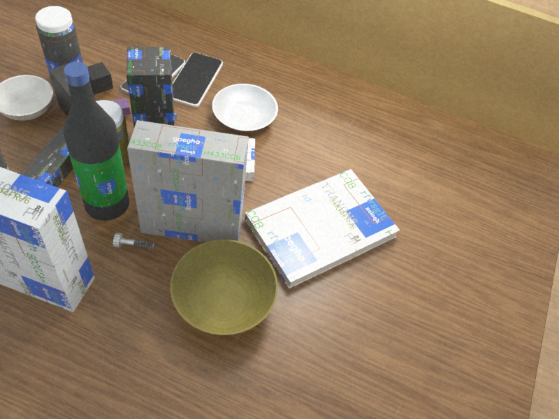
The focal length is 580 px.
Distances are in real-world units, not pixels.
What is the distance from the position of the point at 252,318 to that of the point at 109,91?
22.64 inches

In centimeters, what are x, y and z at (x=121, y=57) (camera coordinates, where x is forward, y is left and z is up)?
(123.7, 33.3, 32.2)

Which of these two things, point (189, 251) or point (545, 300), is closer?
point (189, 251)

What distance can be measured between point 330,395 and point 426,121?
0.626 metres

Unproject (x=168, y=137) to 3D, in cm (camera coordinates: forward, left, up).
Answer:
(83.3, 15.8, 10.3)

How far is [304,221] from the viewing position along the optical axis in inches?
39.80

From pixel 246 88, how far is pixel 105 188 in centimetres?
39.7

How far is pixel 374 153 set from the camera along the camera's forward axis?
1.150 meters

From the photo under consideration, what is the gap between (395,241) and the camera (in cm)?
103.3

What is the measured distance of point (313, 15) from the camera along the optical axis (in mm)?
1330

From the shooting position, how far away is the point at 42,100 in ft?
3.723

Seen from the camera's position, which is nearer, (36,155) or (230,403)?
(230,403)

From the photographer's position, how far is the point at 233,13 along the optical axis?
1.421m

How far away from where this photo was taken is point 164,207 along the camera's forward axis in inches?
36.25

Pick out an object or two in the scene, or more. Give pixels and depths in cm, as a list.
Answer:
- phone [195,79]: 121.0 cm
- bottle [93,149]: 85.2 cm
- book [320,227]: 100.7 cm
- box [150,84]: 93.0 cm

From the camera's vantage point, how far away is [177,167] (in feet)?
2.747

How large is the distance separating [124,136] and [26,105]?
0.834 ft

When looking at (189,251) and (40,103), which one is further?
(40,103)
